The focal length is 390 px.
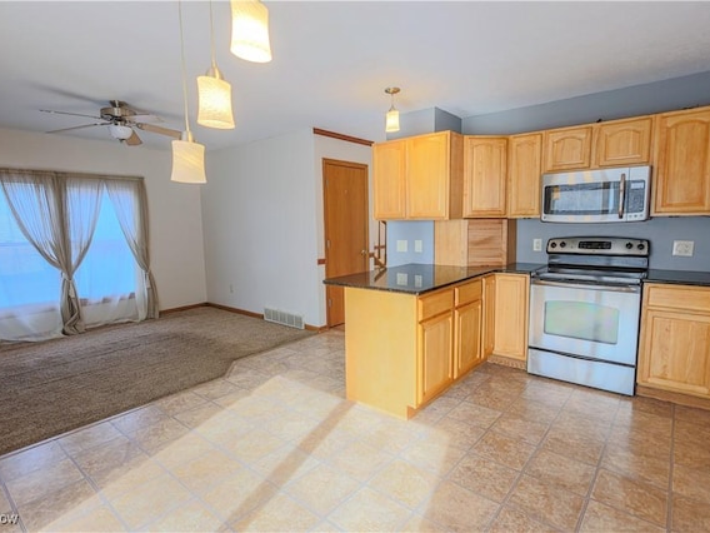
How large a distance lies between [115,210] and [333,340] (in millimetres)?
3535

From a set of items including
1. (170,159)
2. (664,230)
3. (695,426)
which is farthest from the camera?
(170,159)

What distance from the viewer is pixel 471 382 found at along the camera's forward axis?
10.7 ft

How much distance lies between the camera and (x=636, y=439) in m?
2.41

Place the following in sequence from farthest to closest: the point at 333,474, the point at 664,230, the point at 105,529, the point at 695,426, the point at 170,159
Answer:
the point at 170,159 > the point at 664,230 > the point at 695,426 > the point at 333,474 > the point at 105,529

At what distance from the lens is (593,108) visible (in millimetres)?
3452

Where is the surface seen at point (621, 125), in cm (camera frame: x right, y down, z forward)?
(209, -110, 306)

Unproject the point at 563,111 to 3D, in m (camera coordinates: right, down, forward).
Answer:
(1.92, -1.42, 3.59)

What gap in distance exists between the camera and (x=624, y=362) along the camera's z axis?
296cm

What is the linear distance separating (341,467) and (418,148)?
2.70 metres

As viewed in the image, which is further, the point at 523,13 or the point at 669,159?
the point at 669,159

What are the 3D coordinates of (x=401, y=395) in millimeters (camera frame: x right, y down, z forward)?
(323, 896, 2670)

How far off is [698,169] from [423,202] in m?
1.99

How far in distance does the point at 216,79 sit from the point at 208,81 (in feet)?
0.14

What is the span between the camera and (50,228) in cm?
464

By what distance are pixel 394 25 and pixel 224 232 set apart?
14.6 ft

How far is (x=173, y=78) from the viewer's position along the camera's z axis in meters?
2.96

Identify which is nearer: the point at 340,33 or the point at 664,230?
the point at 340,33

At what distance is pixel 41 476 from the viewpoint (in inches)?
82.7

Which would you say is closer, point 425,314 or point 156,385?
point 425,314

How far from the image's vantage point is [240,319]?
553cm

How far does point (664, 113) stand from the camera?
294 cm

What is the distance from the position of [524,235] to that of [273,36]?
9.44 ft
